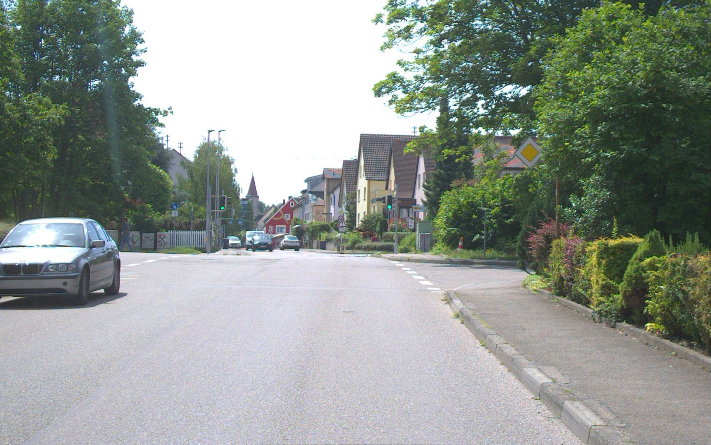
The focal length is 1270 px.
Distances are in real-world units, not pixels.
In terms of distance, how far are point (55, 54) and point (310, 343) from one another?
53.9 m

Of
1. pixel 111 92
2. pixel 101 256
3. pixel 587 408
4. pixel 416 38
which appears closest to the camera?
pixel 587 408

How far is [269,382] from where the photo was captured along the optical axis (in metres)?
11.1

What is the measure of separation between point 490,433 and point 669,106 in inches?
369

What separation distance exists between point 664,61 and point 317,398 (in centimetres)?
843

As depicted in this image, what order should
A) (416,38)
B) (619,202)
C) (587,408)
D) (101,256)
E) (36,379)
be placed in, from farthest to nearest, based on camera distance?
(416,38) → (101,256) → (619,202) → (36,379) → (587,408)

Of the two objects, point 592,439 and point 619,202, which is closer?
point 592,439

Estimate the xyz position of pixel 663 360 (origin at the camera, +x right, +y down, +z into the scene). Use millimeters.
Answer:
(2823, 1283, 11551)

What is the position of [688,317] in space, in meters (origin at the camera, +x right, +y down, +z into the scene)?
(3.08, 0.90, 11.66)

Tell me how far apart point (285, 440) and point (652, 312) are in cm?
663

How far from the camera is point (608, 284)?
15.3 meters

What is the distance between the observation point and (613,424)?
324 inches

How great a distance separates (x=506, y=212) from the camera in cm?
5058

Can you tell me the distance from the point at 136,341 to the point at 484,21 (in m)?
32.6

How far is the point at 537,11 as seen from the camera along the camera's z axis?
137 ft

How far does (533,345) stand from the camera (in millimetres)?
13120

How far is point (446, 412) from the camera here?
376 inches

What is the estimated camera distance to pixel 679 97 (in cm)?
1695

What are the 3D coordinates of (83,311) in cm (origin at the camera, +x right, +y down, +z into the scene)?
(-405, 139, 1900)

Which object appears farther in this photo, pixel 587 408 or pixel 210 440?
pixel 587 408

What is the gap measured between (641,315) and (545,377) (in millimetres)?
4033

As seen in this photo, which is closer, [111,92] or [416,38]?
[416,38]

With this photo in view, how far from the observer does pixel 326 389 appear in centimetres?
1065
